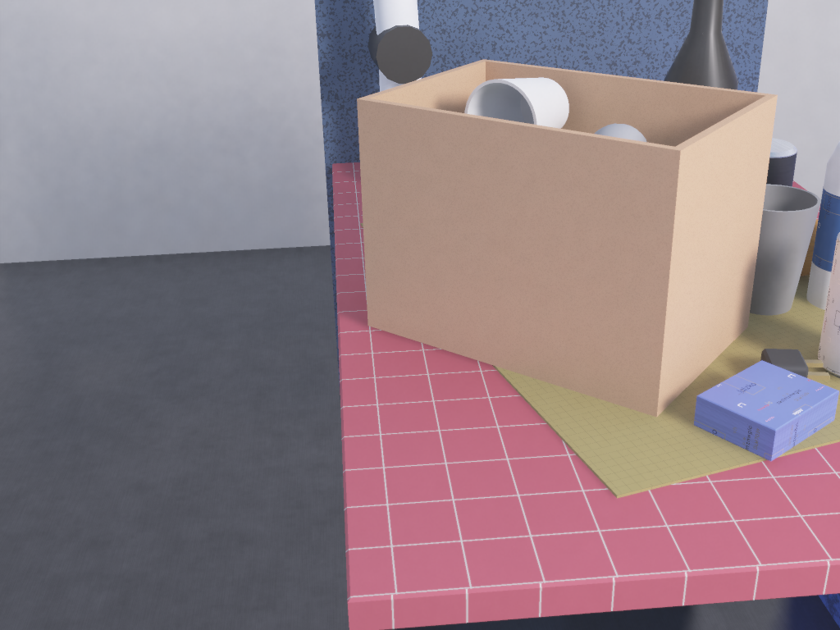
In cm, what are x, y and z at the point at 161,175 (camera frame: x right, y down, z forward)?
(-82.3, -44.5, 323.0)

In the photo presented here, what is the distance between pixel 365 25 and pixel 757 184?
697 mm

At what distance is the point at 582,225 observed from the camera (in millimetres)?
794

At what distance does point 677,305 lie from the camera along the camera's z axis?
794mm

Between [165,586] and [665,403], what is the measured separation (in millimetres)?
1295

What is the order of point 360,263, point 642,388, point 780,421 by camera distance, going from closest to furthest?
point 780,421 < point 642,388 < point 360,263

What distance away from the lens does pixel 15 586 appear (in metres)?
1.861

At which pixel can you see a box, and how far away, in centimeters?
[765,409], 76.9 centimeters

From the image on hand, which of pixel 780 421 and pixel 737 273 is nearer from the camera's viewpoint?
pixel 780 421

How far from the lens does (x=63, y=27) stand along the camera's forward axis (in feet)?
9.889

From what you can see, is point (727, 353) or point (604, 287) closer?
point (604, 287)

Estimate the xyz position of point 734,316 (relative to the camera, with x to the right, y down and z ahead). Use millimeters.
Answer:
(284, 1, 919)

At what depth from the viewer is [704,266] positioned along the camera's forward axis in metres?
0.821

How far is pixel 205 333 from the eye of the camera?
2800mm

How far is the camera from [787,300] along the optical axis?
38.50 inches

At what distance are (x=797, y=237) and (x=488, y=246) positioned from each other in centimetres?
30.4

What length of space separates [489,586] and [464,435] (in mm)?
180

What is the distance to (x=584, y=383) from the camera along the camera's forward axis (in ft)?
2.782
